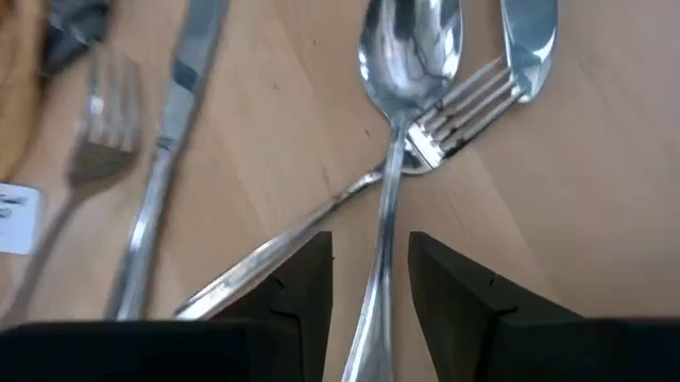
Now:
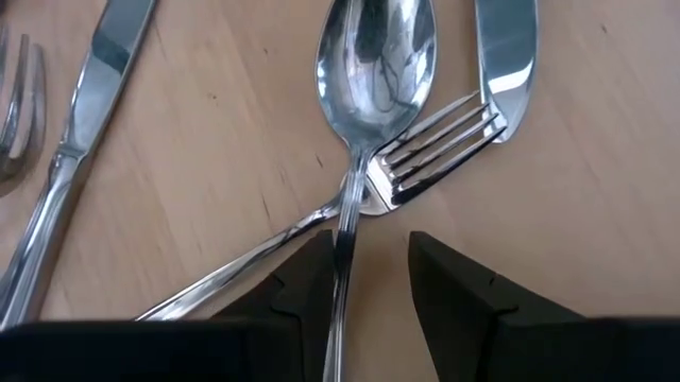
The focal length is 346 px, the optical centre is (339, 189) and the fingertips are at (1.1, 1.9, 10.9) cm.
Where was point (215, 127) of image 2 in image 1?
[278, 115]
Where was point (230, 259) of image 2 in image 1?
[293, 224]
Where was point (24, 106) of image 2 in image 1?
[129, 113]
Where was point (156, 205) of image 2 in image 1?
[236, 181]
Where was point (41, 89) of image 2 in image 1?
[141, 97]
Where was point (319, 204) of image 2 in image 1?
[367, 170]
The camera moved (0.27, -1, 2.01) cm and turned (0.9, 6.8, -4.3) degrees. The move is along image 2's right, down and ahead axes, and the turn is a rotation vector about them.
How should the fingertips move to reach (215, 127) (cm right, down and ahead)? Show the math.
Match in image 1: (278, 115)
Lens distortion: small
Corrected for the turn = (278, 115) rotated by (-0.9, -6.8, 4.3) degrees = (241, 113)
Shift in x = 241 - 215 = 26 px
Pixels from centre = 241 - 339 = -98 px
Depth = (focal length * move right - pixels from centre * move ahead) / shift = (346 * 0.27 - (-98) * 2.01) / 26 = (93.42 - (-196.98)) / 26 = 290.4 / 26 = 11.2 cm
Right of the camera = (x - centre x) * depth / focal length = (215 - 339) * 11.2 / 346 = -4.0 cm
Down from the camera = (y - centre y) * depth / focal length = (127 - 189) * 11.2 / 346 = -2.0 cm
Offset = (right, down, depth) - fingertips = (-4.0, -2.0, 11.2) - (1.1, 1.9, 10.9) = (-5.1, -3.9, 0.3) cm
Between the fingers? no
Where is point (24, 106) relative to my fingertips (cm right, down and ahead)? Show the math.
Match in image 1: (129, 113)
Lens distortion: small
Corrected for the turn = (129, 113) rotated by (-0.9, -6.8, 4.3) degrees = (76, 94)
Shift in x = 76 - 24 = 52 px
Pixels from centre = 76 - 339 = -263 px
Depth = (focal length * move right - pixels from centre * move ahead) / shift = (346 * 0.27 - (-263) * 2.01) / 52 = (93.42 - (-528.63)) / 52 = 622.05 / 52 = 12.0 cm
Right of the camera = (x - centre x) * depth / focal length = (24 - 339) * 12.0 / 346 = -10.9 cm
Down from the camera = (y - centre y) * depth / focal length = (106 - 189) * 12.0 / 346 = -2.9 cm
Offset = (right, down, depth) - fingertips = (-10.9, -2.9, 12.0) - (1.1, 1.9, 10.9) = (-12.0, -4.8, 1.1) cm
Between the fingers? no
